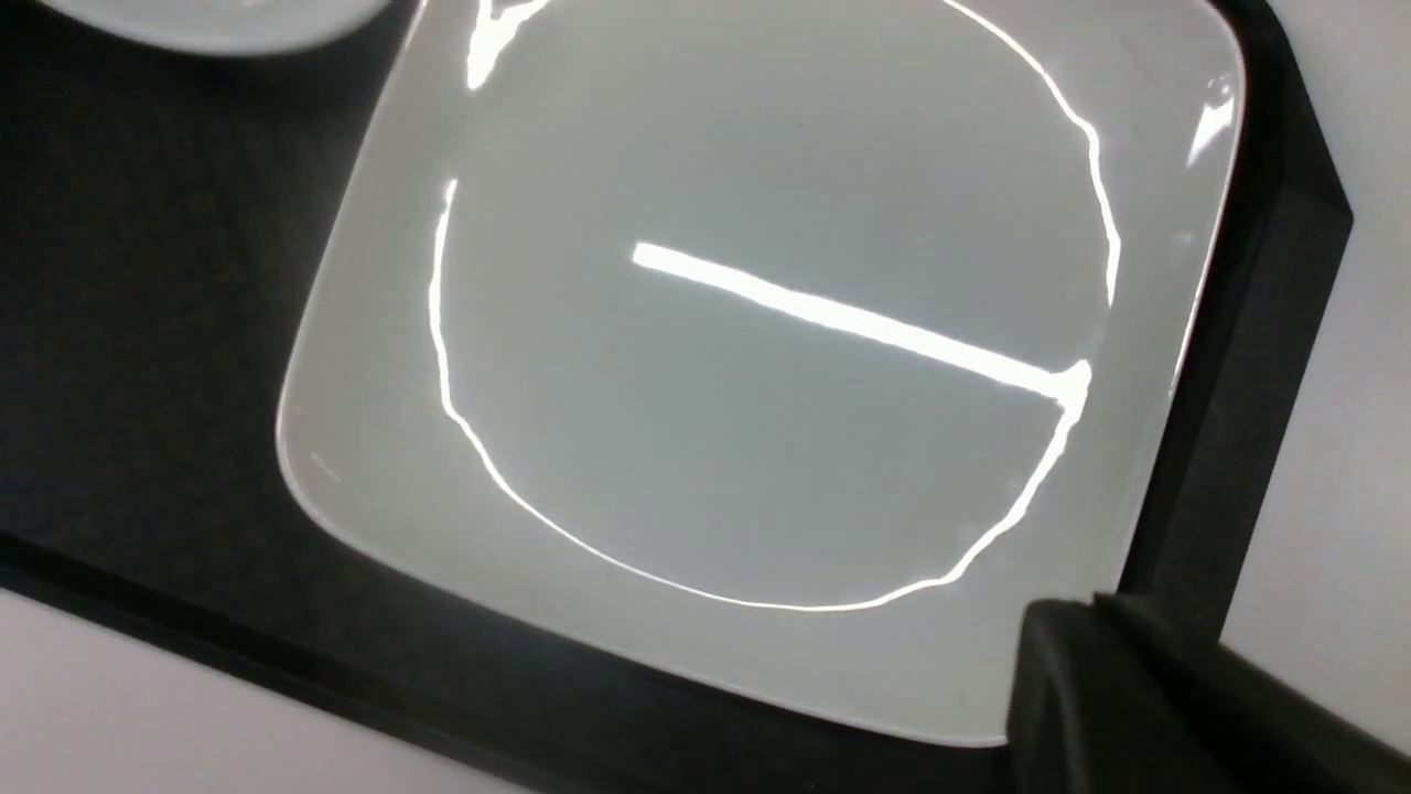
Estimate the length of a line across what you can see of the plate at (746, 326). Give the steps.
Real span ≈ 26.0 cm
Edges: (352, 179), (1169, 402)
Span in the image = √((1169 - 352)² + (402 - 179)²) = 847 px
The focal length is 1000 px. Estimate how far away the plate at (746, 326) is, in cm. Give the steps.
Distance = focal length × real span / span in the image = 1000 × 26.0 / 847 = 30.7 cm
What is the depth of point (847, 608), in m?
0.301
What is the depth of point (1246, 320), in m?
0.313
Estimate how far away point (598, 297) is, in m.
0.304
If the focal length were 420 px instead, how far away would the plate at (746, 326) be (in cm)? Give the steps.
Distance = focal length × real span / span in the image = 420 × 26.0 / 847 = 12.9 cm
